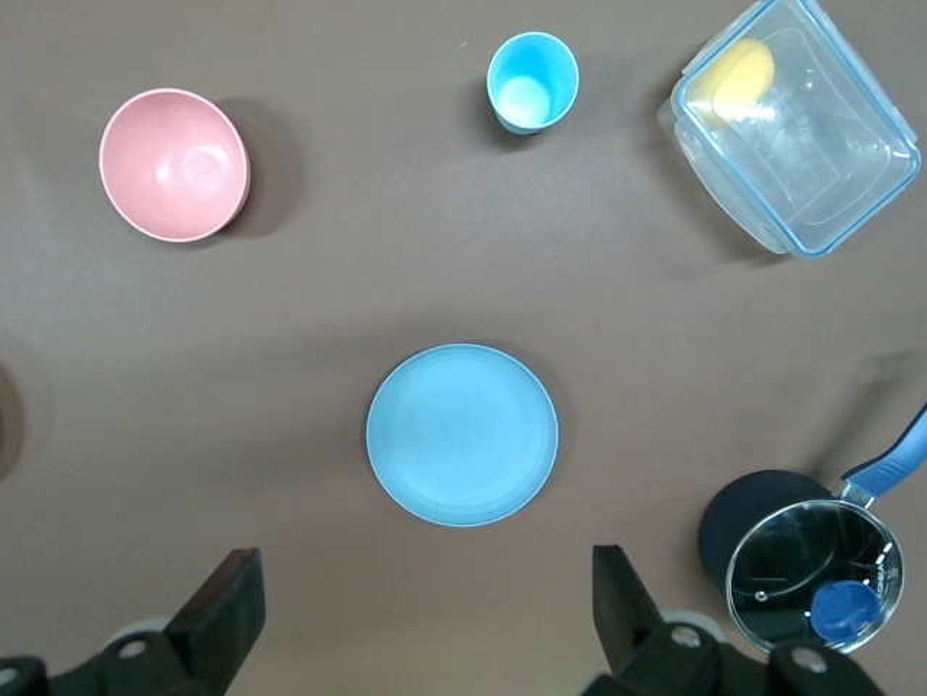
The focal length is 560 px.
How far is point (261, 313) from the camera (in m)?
0.587
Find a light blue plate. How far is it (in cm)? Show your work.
Position in the image: (461, 424)
Edge pixels: (367, 435), (556, 435)
Span in pixels = 556 − 367 = 189 px
Physical span ≈ 20.1 cm
Depth = focal length × physical span / span in pixels = 560 × 20.1 / 189 = 59.6 cm
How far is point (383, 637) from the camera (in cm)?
64.8
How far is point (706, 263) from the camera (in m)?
0.568
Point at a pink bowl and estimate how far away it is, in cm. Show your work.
Position in the image: (175, 173)
Edge pixels: (123, 216), (224, 114)
Span in pixels = √((224 − 123)² + (216 − 114)²) = 144 px
Physical span ≈ 13.3 cm
Depth = focal length × physical span / span in pixels = 560 × 13.3 / 144 = 51.7 cm
